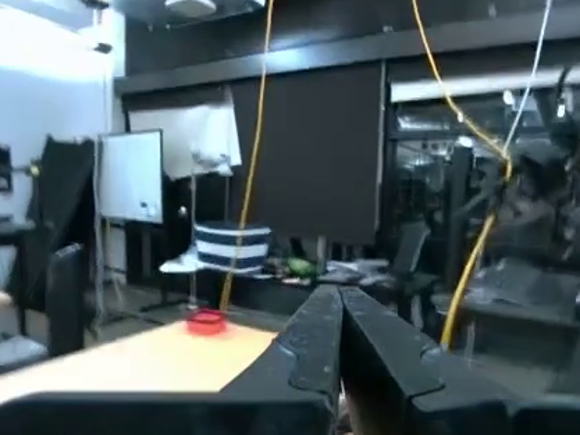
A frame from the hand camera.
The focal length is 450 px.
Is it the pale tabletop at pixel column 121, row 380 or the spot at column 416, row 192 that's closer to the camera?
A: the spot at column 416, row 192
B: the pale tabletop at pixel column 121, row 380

B

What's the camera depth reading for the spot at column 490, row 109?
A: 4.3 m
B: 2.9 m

B

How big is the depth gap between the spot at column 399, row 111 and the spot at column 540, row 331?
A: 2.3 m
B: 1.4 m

A

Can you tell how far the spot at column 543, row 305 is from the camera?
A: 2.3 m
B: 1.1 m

B

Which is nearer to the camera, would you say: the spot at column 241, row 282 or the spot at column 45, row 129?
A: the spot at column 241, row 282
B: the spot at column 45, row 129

A

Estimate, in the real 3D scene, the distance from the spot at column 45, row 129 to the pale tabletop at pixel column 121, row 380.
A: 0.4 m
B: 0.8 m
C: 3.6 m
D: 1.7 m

C

